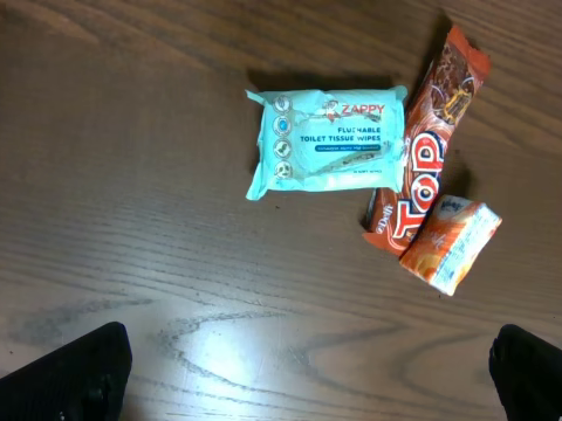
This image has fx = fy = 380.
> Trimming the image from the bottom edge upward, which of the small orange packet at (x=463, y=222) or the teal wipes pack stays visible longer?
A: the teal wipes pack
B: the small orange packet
A
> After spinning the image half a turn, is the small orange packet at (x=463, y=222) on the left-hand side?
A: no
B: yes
B
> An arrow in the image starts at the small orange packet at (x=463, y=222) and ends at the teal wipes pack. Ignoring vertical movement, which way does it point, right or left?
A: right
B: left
B
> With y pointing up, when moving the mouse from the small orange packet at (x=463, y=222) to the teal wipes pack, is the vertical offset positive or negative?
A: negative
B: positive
B
